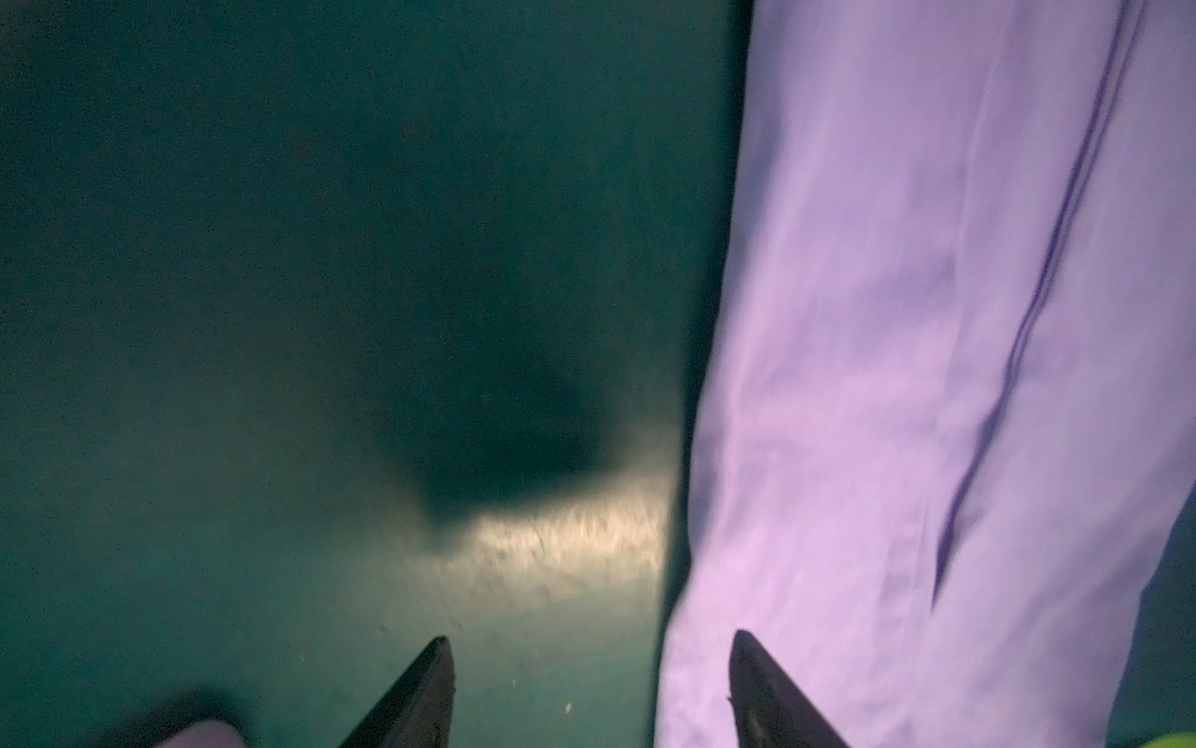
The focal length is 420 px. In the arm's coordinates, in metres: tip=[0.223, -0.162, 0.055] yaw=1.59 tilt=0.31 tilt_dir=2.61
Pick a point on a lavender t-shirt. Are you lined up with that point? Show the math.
Lavender t-shirt: pixel (907, 388)
Where the gripper would land: (566, 516)
Gap right in the image ≈ 0.118 m
Gap up in the image ≈ 0.039 m
Image right, in the arm's axes = (cos(yaw), sin(yaw)) = (cos(1.59), sin(1.59)) = (-0.019, 1.000)
Image up, in the arm's axes = (-sin(yaw), cos(yaw)) = (-1.000, -0.019)
Move = gap right × image right + gap up × image up = 0.118 × (-0.019, 1.000) + 0.039 × (-1.000, -0.019) = (-0.041, 0.117) m
Goal = tip + move = (0.223, -0.162) + (-0.041, 0.117) = (0.182, -0.045) m
Length of the move = √((-0.041)² + 0.117²) = 0.124 m
Lined up (within 0.02 m)? 0.124 ≥ 0.02, so no
